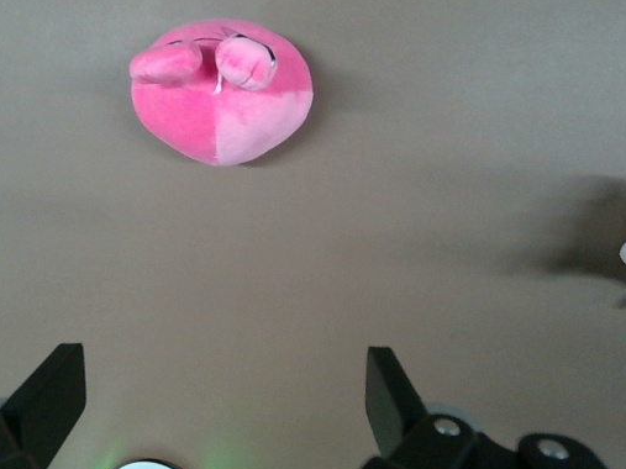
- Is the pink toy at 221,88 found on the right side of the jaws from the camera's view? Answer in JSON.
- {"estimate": false}
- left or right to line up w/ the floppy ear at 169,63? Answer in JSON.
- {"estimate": "left"}
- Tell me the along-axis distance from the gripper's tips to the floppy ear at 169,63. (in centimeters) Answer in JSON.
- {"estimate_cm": 23.4}
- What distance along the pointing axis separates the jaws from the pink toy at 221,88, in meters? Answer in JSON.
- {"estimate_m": 0.272}
